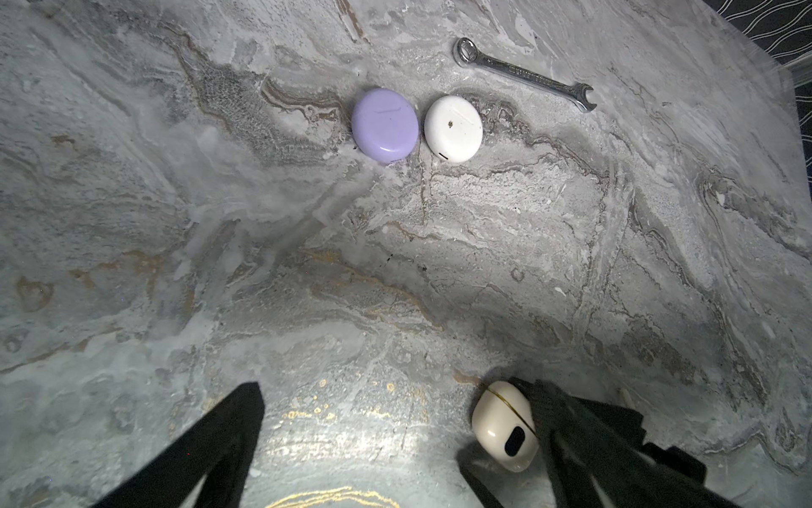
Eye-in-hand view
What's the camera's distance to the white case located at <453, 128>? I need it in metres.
0.217m
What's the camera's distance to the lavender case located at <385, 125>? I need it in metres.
0.199m
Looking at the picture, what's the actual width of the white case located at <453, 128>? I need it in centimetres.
4.8cm
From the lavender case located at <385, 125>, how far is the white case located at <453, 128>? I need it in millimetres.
54mm
